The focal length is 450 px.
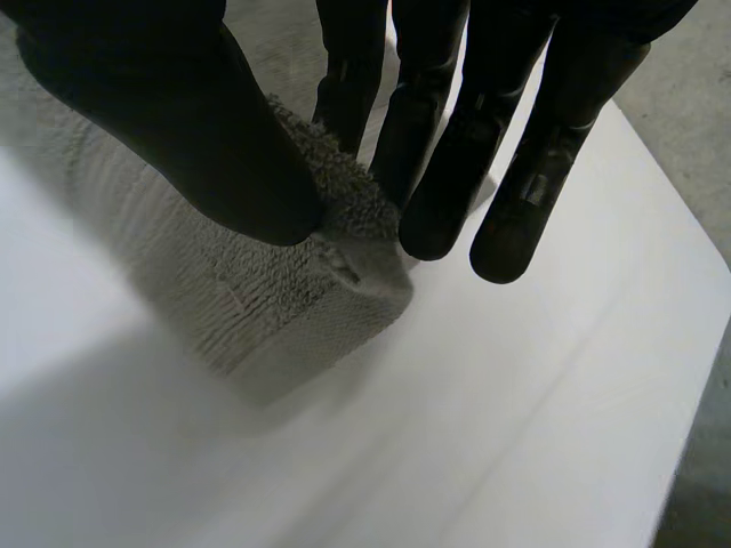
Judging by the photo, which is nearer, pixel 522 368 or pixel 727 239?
pixel 522 368

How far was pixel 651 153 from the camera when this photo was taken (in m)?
0.592

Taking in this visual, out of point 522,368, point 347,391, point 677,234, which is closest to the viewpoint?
point 347,391

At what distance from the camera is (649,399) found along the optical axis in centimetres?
38.5

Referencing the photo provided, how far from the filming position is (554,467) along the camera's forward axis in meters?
0.299

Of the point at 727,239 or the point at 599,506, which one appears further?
the point at 727,239

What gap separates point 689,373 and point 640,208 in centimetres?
18.7

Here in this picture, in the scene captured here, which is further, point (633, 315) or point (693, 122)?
point (693, 122)

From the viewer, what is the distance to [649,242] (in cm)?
48.5

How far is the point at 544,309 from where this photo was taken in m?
0.341

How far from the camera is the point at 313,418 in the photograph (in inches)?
8.32

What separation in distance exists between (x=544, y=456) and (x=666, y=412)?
17.5cm

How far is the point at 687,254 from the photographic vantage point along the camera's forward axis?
0.528 meters

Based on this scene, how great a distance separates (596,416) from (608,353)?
58mm

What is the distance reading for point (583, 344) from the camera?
1.164 feet

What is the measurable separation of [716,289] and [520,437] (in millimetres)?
420

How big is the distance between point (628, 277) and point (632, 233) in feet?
0.216

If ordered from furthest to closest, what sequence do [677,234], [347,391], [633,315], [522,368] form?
1. [677,234]
2. [633,315]
3. [522,368]
4. [347,391]

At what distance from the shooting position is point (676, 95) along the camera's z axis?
55.1cm

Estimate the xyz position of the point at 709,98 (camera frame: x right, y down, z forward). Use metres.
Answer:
(0.415, -0.205, 0.531)

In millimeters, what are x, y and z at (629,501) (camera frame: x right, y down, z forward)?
(200, 172, 331)

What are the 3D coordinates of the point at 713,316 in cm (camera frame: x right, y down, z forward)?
(40.1, 5.3, 50.8)

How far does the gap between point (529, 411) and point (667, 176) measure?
0.465 meters
